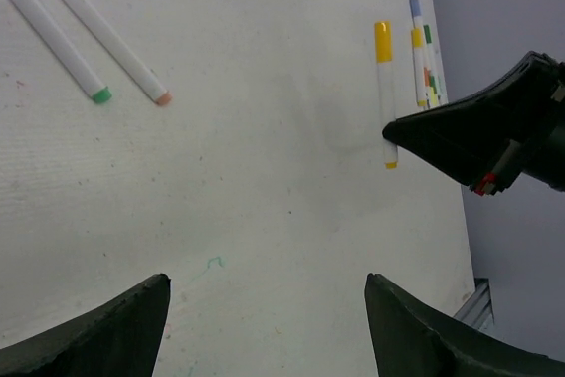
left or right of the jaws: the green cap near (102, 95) I'm going with left.
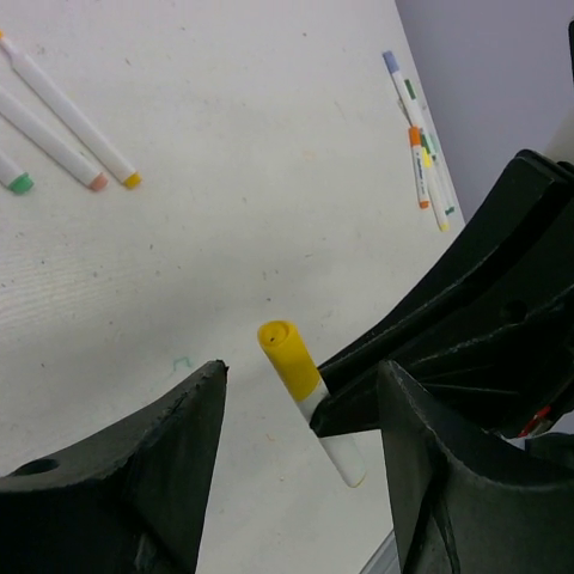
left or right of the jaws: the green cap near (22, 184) I'm going with left.
